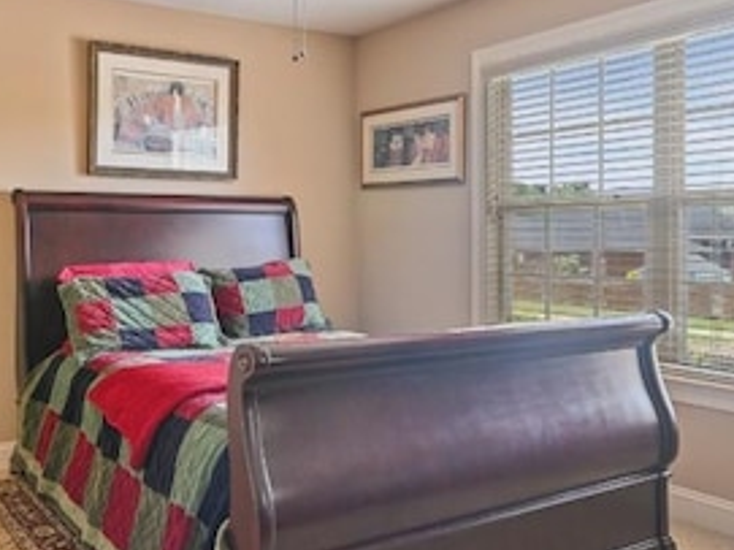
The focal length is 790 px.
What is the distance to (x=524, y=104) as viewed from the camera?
13.8 feet

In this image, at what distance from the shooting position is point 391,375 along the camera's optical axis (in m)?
2.19

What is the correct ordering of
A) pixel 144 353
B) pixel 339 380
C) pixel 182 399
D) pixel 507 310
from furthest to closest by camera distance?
pixel 507 310 → pixel 144 353 → pixel 182 399 → pixel 339 380

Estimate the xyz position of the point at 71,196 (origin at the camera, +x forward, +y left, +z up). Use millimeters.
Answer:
(3895, 1524, 405)

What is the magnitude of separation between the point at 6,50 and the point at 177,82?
0.94 metres

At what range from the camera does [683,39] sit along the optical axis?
11.5 ft

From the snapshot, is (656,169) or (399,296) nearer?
(656,169)

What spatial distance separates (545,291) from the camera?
4.15 metres

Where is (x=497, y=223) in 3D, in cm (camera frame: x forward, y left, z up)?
(436, -67, 28)

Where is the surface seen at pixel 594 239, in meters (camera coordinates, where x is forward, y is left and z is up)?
(3.91, -1.04, 0.17)

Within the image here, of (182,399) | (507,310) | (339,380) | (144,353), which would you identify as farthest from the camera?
(507,310)

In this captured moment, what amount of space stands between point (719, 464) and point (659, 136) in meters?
1.38

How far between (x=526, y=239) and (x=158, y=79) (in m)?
2.16

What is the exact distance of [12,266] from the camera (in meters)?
3.83

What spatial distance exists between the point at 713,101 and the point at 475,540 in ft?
6.94

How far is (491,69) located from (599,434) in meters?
2.28

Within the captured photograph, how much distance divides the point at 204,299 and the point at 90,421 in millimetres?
959

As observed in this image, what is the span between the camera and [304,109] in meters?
4.96

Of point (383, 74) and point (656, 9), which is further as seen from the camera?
point (383, 74)

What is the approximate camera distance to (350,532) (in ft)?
6.76

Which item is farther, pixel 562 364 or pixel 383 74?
pixel 383 74

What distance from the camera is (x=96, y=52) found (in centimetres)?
401

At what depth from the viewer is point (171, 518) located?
2.25 meters
